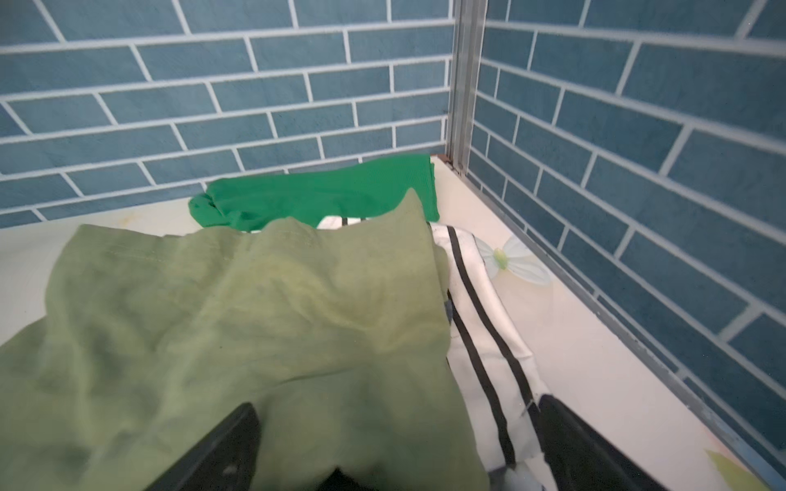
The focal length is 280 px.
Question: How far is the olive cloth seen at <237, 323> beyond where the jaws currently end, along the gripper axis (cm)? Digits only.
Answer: 5.4

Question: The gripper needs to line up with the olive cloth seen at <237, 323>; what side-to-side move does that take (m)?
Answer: 0.086 to the left

